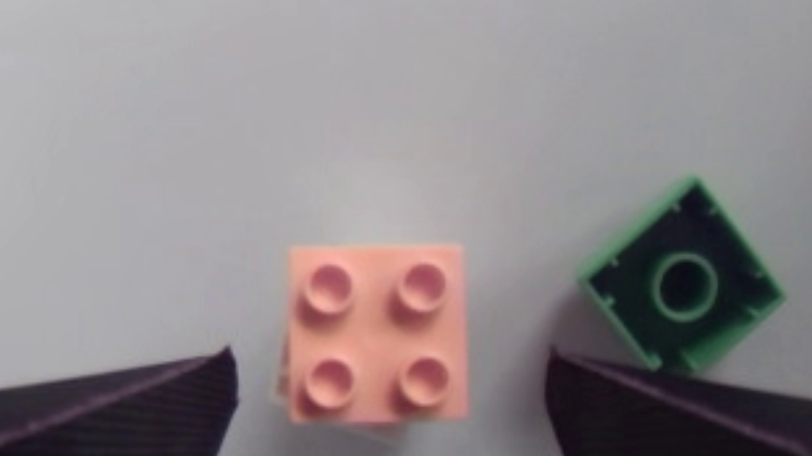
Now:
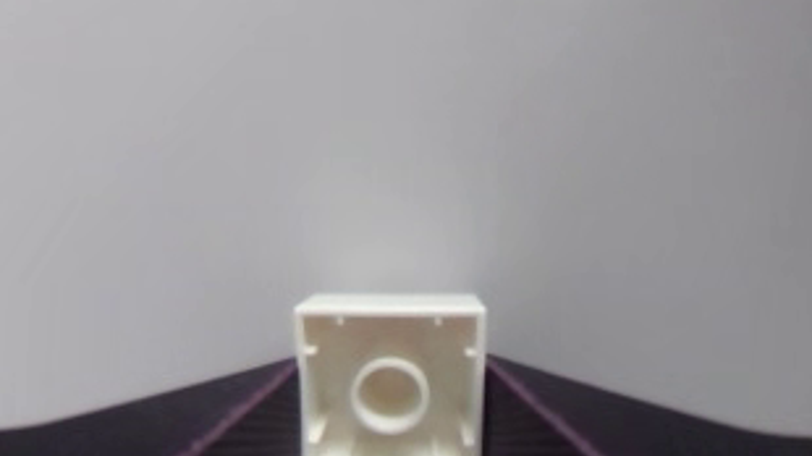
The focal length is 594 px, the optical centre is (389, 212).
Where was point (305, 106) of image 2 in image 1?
[400, 167]
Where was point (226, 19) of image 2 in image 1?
[361, 68]
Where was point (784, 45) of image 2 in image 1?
out of view
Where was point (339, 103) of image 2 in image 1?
[427, 175]
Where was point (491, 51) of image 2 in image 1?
[569, 177]
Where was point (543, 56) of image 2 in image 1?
[613, 198]
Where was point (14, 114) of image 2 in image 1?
[165, 76]
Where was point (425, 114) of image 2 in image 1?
[494, 211]
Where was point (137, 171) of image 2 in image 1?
[250, 166]
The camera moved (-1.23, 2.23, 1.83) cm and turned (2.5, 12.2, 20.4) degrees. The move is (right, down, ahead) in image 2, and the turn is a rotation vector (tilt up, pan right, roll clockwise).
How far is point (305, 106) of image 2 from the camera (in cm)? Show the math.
Same point in image 1: (400, 167)
Lens distortion: small
Without the rotation = (400, 167) rotated by (-2.5, -12.2, -20.4) degrees = (263, 213)
Disparity in y = 213 - 106 = 107 px
Pixels from centre = 213 - 212 = 1 px
Depth = (focal length · move down - pixels from centre · move ahead) / disparity = (594 · 2.23 - 1 · 1.83) / 107 = (1324.62 - 1.83) / 107 = 1322.79 / 107 = 12.4 cm
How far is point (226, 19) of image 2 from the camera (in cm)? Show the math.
Same point in image 1: (361, 68)
Lens distortion: too large to triangulate
Estimated depth ≈ 12.1 cm
